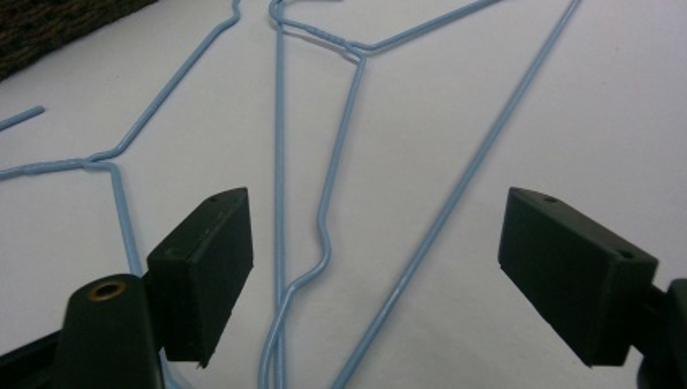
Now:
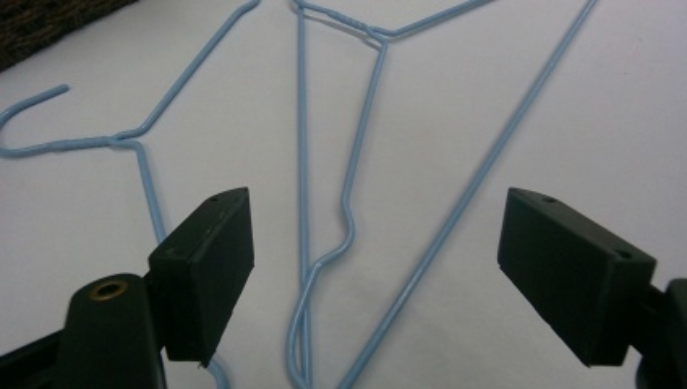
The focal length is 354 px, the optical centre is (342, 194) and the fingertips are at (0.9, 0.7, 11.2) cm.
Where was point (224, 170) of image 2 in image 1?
[200, 191]
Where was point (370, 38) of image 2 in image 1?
[348, 52]
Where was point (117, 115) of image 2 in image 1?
[92, 137]
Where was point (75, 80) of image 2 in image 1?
[50, 101]
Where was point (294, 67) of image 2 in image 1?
[272, 83]
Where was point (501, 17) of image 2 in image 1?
[479, 28]
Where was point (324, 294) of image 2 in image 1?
[300, 317]
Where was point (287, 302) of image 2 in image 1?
[262, 325]
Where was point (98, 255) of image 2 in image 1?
[68, 281]
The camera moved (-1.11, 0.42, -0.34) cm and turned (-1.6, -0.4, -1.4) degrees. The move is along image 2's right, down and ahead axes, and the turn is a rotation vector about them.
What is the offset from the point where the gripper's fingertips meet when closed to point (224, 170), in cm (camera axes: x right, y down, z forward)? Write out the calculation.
In image 1: (200, 191)
Lens distortion: small
Without the rotation = (200, 191) rotated by (1.6, 0.4, 1.4) degrees = (203, 178)
Disparity in x = 203 − 224 = -21 px
Pixels from centre = 203 − 342 = -139 px
Depth = (focal length × move right − pixels from centre × move ahead) ÷ disparity = (354 × (-1.11) − (-139) × (-0.34)) ÷ (-21) = (-392.94 − 47.26) ÷ (-21) = -440.2 ÷ (-21) = 21.0 cm
Right of the camera = (x − centre x) × depth ÷ focal length = (224 − 342) × 21.0 ÷ 354 = -7.0 cm
Down from the camera = (y − centre y) × depth ÷ focal length = (170 − 194) × 21.0 ÷ 354 = -1.4 cm
Offset = (right, down, depth) − fingertips = (-7.0, -1.4, 21.0) − (0.9, 0.7, 11.2) = (-7.9, -2.1, 9.8) cm
If I closed now, would that point be between the fingertips? no
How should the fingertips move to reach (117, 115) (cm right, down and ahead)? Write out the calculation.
In image 1: (92, 137)
Lens distortion: small
Without the rotation = (92, 137) rotated by (1.6, 0.4, 1.4) degrees = (96, 121)
Disparity in x = 96 − 117 = -21 px
Pixels from centre = 96 − 342 = -246 px
Depth = (focal length × move right − pixels from centre × move ahead) ÷ disparity = (354 × (-1.11) − (-246) × (-0.34)) ÷ (-21) = (-392.94 − 83.64) ÷ (-21) = -476.58 ÷ (-21) = 22.7 cm
Right of the camera ≈ -14.6 cm
Down from the camera ≈ -5.1 cm
Offset = (right, down, depth) − fingertips = (-14.6, -5.1, 22.7) − (0.9, 0.7, 11.2) = (-15.5, -5.8, 11.5) cm
If I closed now, would that point be between the fingertips? no
